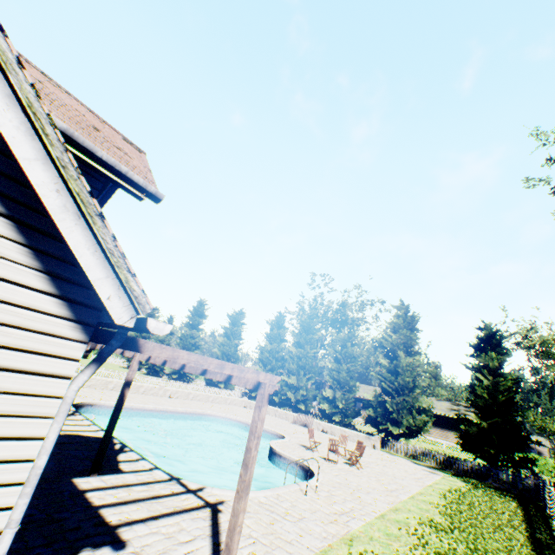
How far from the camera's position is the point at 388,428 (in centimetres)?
2495

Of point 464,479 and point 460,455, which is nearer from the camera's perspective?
point 464,479

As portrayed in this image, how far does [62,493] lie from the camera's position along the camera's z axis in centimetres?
583

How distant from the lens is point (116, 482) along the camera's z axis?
22.5 feet

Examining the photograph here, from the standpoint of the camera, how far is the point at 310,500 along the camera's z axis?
854cm

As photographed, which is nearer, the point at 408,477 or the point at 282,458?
the point at 282,458

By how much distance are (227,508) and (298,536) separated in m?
1.80

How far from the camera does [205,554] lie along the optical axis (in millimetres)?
4969

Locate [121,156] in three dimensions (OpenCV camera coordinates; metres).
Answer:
(-2.50, -1.95, 4.46)

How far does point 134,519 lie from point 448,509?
38.5 feet

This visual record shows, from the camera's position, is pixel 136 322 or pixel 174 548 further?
pixel 174 548

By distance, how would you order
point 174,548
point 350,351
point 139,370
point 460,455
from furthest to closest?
1. point 139,370
2. point 460,455
3. point 350,351
4. point 174,548

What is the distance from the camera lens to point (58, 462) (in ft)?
23.7

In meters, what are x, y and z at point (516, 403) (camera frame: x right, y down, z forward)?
(18.73, 9.89, 21.75)

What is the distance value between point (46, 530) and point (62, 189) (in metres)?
5.89

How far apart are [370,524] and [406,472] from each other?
1029cm

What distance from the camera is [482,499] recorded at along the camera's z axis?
547 inches

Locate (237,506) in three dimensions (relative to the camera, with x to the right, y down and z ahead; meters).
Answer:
(-0.63, 3.58, 4.33)

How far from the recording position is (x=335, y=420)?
27.2m

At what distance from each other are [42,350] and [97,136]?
3448 millimetres

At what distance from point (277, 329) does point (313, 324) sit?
18.6 feet

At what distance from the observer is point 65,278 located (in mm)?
2605

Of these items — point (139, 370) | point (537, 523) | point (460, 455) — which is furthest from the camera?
point (139, 370)
